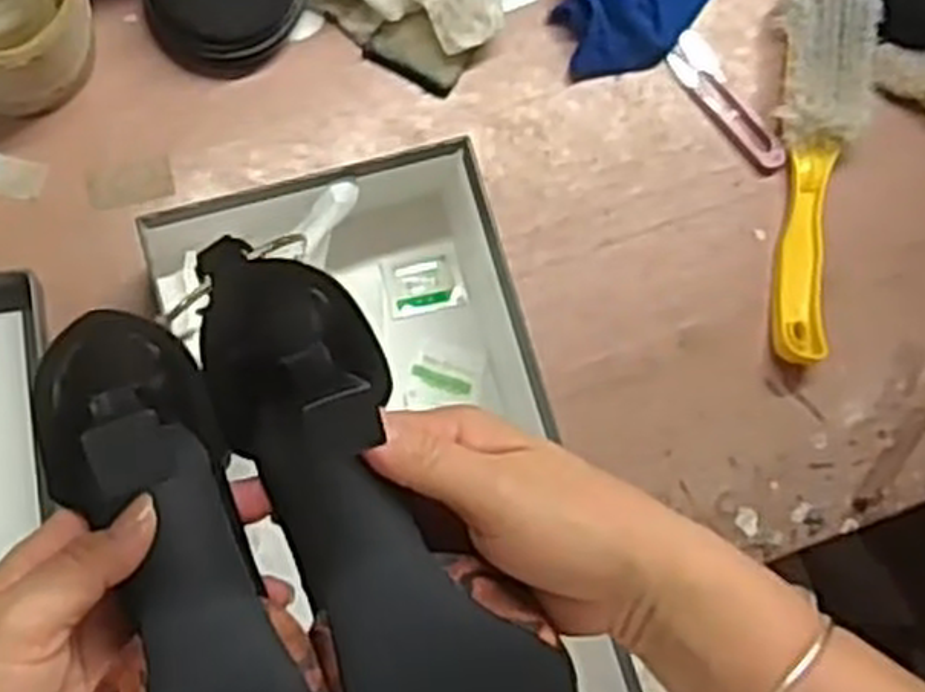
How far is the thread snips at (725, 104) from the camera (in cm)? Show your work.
Edge pixels: (678, 40), (776, 173)
True span: about 9.9 cm
Span in pixels = sqrt((776 - 678)^2 + (173 - 40)^2) = 165 px
Focal length: about 1150 px
Depth = focal length * true span / span in pixels = 1150 * 9.9 / 165 = 69.0 cm
